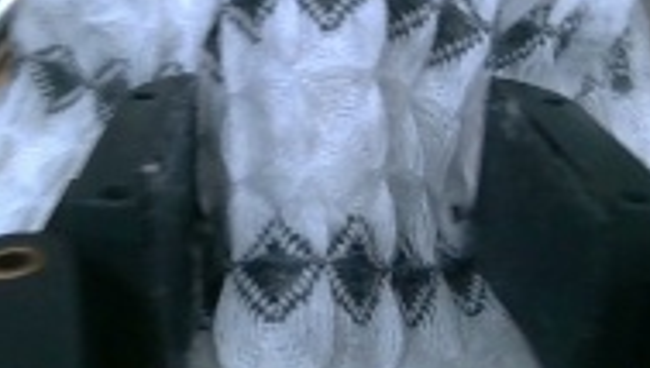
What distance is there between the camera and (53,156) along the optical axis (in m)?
0.10

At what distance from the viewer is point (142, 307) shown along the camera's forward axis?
72 mm

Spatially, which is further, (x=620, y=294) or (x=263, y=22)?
(x=263, y=22)

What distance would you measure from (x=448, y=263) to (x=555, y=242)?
0.67 inches

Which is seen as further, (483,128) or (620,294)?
(483,128)

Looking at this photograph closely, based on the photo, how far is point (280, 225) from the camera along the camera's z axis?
0.09 metres

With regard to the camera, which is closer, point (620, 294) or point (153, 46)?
point (620, 294)

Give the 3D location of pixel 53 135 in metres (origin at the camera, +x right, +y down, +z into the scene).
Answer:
(-0.037, -0.006, 0.098)

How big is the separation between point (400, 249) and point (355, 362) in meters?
0.01

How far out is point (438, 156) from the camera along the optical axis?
0.305 ft

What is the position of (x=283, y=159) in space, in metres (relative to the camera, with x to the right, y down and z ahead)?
(-0.005, -0.003, 0.088)

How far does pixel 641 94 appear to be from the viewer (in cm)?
10.4

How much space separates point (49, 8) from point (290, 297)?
5.3 cm

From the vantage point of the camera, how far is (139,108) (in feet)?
0.29

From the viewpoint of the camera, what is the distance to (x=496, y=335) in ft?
0.30

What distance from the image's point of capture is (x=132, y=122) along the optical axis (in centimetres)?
8.5

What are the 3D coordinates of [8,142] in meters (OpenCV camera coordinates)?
(-0.043, -0.006, 0.098)

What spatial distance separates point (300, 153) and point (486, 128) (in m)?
0.02

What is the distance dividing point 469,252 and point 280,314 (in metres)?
0.03

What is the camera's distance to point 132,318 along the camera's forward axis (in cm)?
7.3
